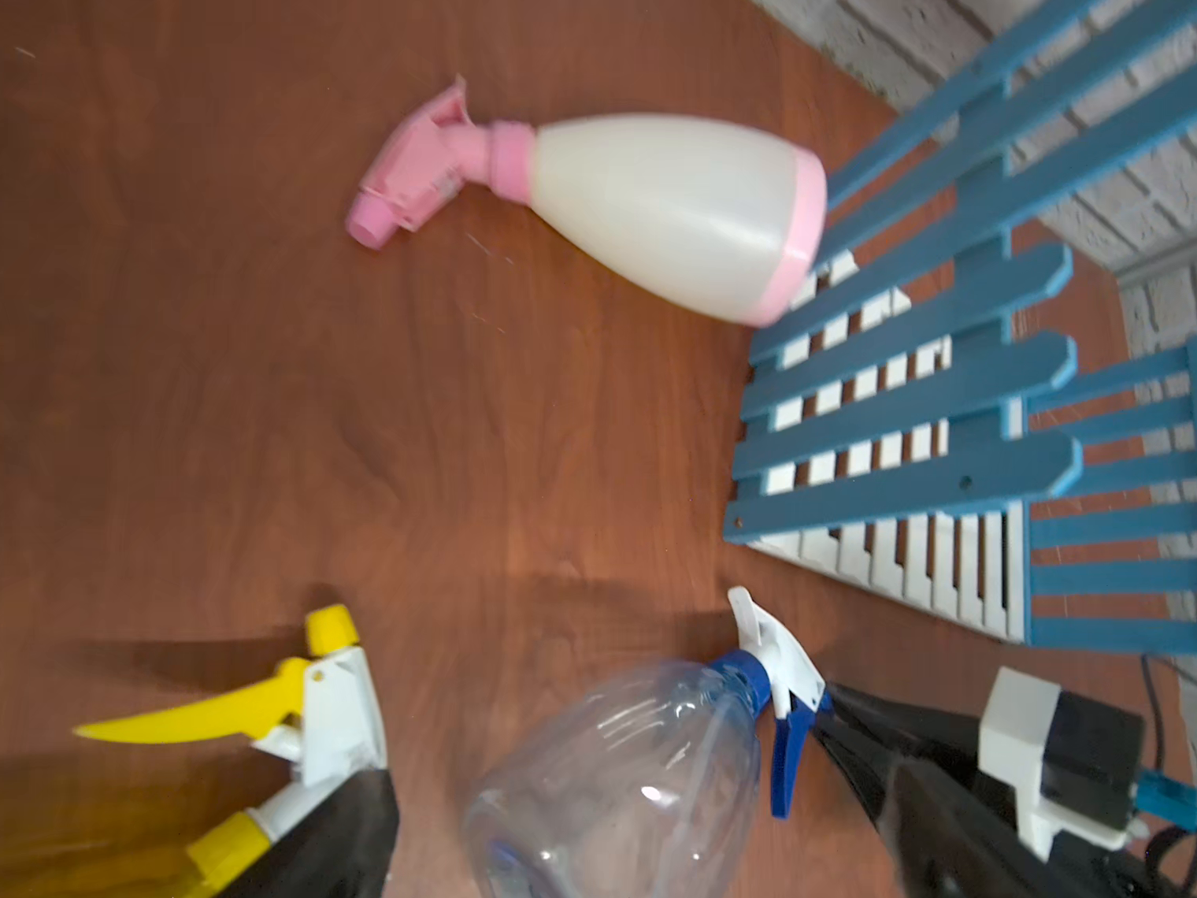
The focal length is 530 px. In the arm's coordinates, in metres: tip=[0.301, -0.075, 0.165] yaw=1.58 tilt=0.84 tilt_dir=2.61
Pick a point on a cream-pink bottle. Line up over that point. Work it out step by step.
Cream-pink bottle: at (693, 202)
Going straight down, the gripper lands at: (466, 689)
Gap right in the picture ≈ 0.070 m
Gap up in the picture ≈ 0.199 m
Picture right, in the arm's axes = (cos(yaw), sin(yaw)) = (cos(1.58), sin(1.58)) = (-0.009, 1.000)
Picture up, in the arm's axes = (-sin(yaw), cos(yaw)) = (-1.000, -0.009)
Move = gap right × picture right + gap up × picture up = 0.070 × (-0.009, 1.000) + 0.199 × (-1.000, -0.009) = (-0.200, 0.068) m
New position = tip + move = (0.301, -0.075) + (-0.200, 0.068) = (0.101, -0.007) m
Distance to move = √((-0.200)² + 0.068²) = 0.211 m
Lined up before the move (within 0.02 m)? 0.211 ≥ 0.02, so no
